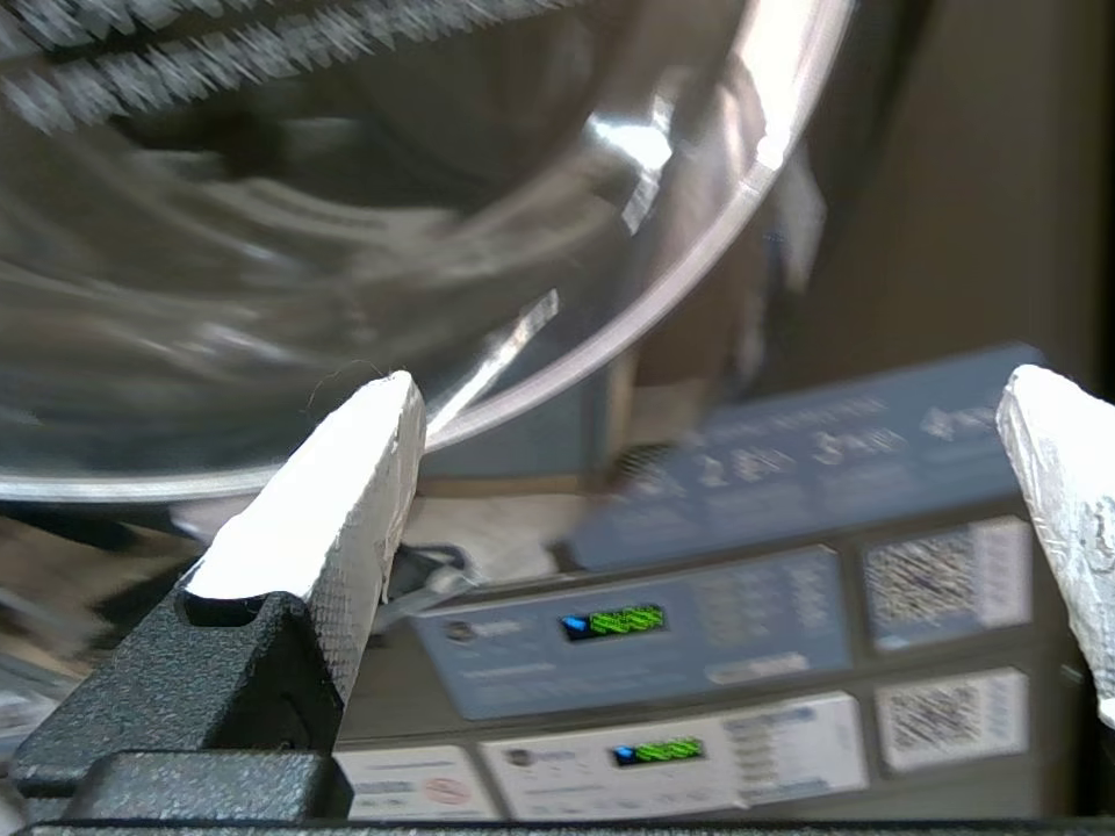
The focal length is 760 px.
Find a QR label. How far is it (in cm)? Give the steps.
Position in the image: (951, 721)
Edge pixels: (880, 731), (1027, 709)
Size in pixels = sqrt((1027 - 880)^2 + (731 - 709)^2) = 149 px
Physical size: about 10.7 cm
Distance = focal length * physical size / size in pixels = 760 * 10.7 / 149 = 54.6 cm
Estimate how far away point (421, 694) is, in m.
0.543
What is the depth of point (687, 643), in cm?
50.6
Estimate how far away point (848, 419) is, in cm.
42.6
